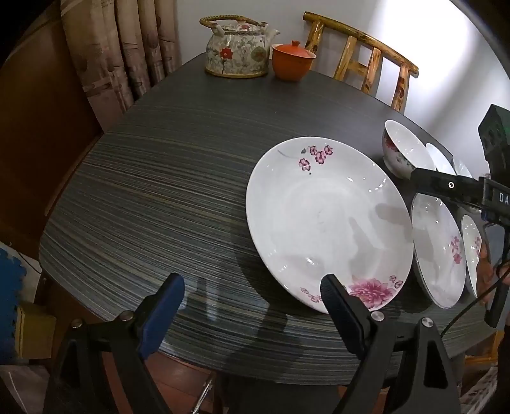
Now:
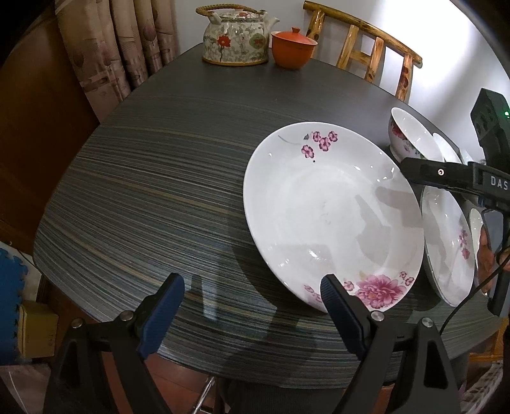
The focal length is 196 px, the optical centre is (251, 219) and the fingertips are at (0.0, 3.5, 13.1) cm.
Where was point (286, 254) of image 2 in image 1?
[285, 259]
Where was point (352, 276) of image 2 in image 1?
[345, 280]
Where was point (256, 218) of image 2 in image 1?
[257, 227]
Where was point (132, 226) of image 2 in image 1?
[138, 231]
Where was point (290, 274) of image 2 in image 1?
[289, 277]
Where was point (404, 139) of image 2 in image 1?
[397, 151]
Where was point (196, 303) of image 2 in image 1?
[200, 303]
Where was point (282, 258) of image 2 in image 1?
[282, 264]
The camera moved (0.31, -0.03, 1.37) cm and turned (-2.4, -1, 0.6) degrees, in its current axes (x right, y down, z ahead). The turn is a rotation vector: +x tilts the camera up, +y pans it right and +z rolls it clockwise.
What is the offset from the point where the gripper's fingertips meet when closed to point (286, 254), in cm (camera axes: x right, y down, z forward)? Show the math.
In image 1: (285, 259)
Lens distortion: small
Without the rotation = (285, 259) rotated by (2.4, 1, -0.6) degrees = (289, 250)
Shift in y = 250 − 254 = -4 px, too small to triangulate
Estimated depth ≈ 14.1 cm
Right of the camera = (x − centre x) × depth / focal length = (286 − 251) × 14.1 / 196 = 2.5 cm
Down from the camera = (y − centre y) × depth / focal length = (254 − 219) × 14.1 / 196 = 2.5 cm
Offset = (right, down, depth) − fingertips = (2.5, 2.5, 14.1) − (0.0, 3.5, 13.1) = (2.5, -1.0, 1.0) cm
Between the fingers? maybe
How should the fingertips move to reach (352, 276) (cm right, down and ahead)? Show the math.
In image 1: (345, 280)
Lens distortion: too large to triangulate
Estimated depth ≈ 14.5 cm
Right of the camera ≈ 8.5 cm
Down from the camera ≈ 4.8 cm
Offset = (right, down, depth) − fingertips = (8.5, 4.8, 14.5) − (0.0, 3.5, 13.1) = (8.5, 1.3, 1.4) cm
Between the fingers? no
